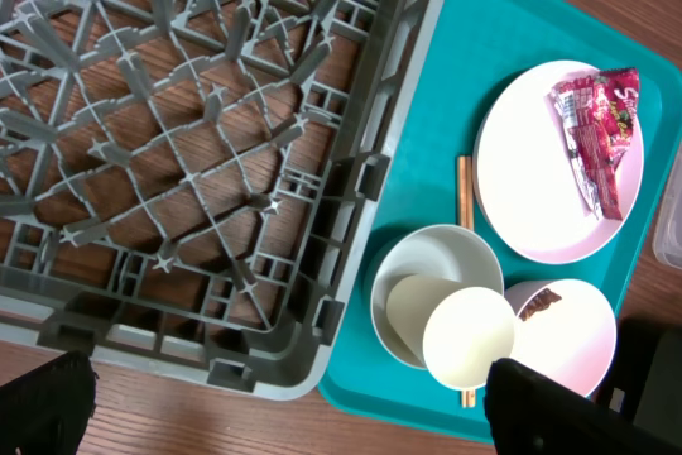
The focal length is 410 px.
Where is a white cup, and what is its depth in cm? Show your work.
Pixel: (451, 317)
Opposite edges: (415, 356), (491, 290)
Span in pixels = √((491 - 415)² + (356 - 290)²) = 101 px
Actual span ≈ 7.1 cm
Depth = focal length × actual span / span in pixels = 410 × 7.1 / 101 = 28.8 cm
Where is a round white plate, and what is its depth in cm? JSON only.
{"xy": [541, 219], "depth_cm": 39.5}
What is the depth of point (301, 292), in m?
0.31
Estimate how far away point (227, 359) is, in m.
0.27
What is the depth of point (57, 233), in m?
0.29
